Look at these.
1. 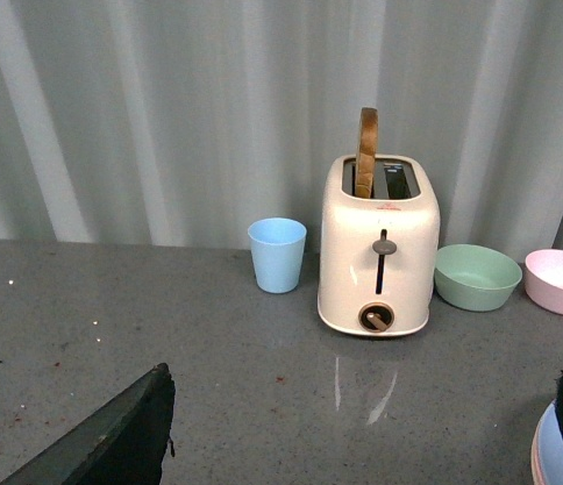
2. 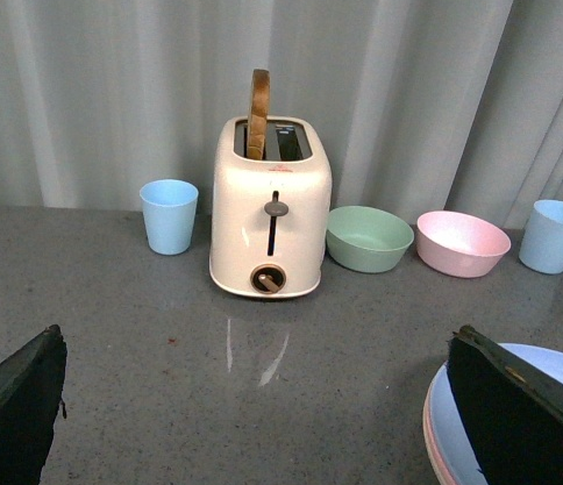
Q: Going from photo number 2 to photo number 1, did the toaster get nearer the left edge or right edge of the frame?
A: Right edge.
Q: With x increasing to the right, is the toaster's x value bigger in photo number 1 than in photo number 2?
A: Yes.
